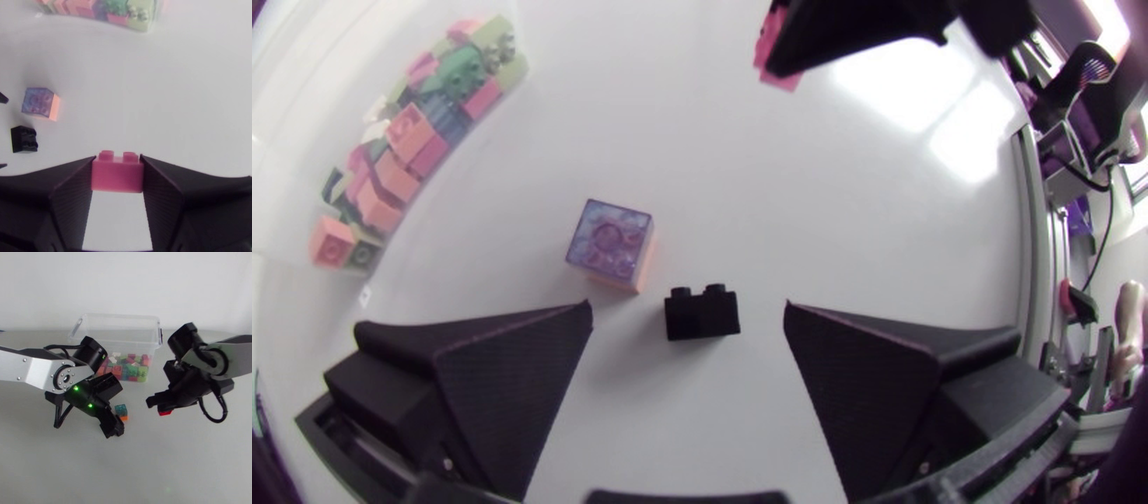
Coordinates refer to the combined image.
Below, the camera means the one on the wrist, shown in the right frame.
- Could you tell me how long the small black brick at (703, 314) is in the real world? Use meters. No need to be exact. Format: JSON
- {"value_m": 0.03}
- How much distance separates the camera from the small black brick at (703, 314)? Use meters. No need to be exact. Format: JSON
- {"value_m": 0.13}
